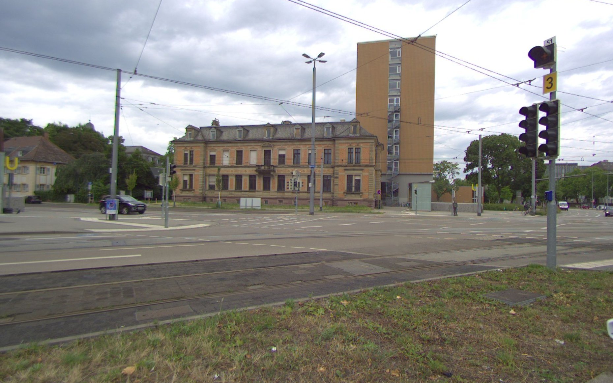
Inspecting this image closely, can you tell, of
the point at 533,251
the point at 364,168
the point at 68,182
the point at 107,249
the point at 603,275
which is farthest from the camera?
the point at 68,182

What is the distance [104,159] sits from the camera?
60326mm

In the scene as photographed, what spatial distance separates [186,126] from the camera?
58.4 meters

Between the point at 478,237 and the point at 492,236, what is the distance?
3.32ft

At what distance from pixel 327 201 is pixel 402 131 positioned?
33.7 metres

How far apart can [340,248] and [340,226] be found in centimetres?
819

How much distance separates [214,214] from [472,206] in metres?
42.2

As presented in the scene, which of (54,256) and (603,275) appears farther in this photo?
(54,256)

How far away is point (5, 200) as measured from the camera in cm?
2707

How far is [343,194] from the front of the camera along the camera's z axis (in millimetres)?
50919

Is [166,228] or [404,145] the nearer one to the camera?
[166,228]

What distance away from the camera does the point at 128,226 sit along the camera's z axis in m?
15.5

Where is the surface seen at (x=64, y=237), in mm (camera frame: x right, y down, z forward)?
(-8079, 1480, 10873)

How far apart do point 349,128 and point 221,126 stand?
2451cm

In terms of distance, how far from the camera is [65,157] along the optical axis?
219ft

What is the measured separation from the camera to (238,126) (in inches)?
2227

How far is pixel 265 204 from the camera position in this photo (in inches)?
1947

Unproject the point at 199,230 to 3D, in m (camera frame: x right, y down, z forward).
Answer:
(-4.75, 1.64, 14.42)

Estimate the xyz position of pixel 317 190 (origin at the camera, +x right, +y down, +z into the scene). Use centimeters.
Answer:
(186, -14, 5279)

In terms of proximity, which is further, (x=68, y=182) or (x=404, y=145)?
(x=404, y=145)

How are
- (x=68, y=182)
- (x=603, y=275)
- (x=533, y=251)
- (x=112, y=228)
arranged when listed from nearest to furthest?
(x=603, y=275) < (x=533, y=251) < (x=112, y=228) < (x=68, y=182)

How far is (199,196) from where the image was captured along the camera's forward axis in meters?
57.3

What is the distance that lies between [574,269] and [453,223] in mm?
14736
